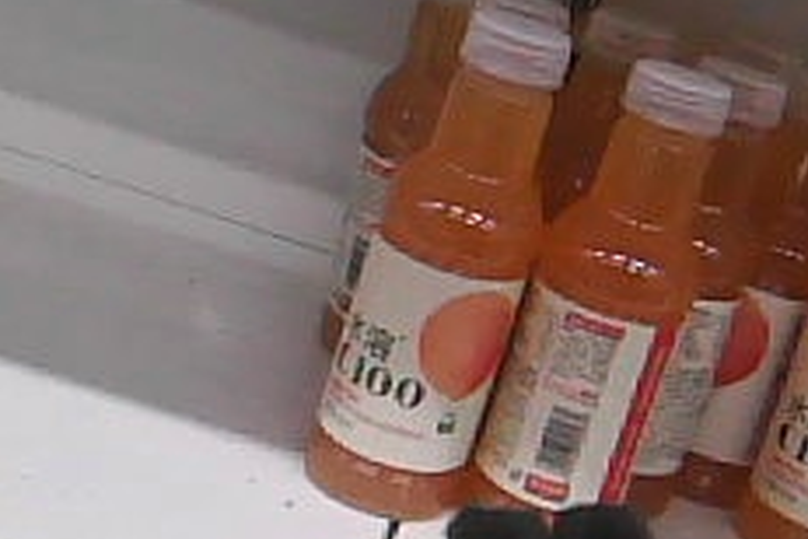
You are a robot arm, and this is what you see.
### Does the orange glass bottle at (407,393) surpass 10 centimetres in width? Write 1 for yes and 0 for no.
0

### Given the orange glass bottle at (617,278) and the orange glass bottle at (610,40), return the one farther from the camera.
The orange glass bottle at (610,40)

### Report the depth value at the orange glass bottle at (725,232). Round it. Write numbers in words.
Seventy centimetres

